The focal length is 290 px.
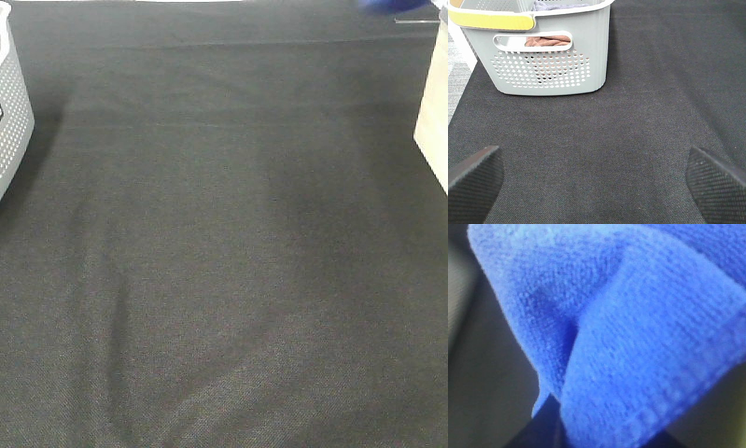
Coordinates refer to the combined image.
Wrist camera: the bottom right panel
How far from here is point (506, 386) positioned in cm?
55.7

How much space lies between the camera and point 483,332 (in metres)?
0.612

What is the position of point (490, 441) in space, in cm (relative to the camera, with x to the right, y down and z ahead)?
(-19.3, 19.2, 53.6)

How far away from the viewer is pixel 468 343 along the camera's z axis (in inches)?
24.37

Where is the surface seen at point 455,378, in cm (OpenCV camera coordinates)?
(-29.4, 8.8, 60.5)

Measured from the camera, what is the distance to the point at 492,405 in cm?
55.6

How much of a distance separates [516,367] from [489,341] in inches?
3.67

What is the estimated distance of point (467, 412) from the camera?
572mm

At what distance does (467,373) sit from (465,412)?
0.250ft

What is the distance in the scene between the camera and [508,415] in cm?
53.8

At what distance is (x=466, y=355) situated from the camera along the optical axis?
0.612 m

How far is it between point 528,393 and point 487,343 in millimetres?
148

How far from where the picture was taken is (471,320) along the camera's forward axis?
633 mm

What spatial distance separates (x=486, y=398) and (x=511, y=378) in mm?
61

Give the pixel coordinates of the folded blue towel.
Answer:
(631, 310)
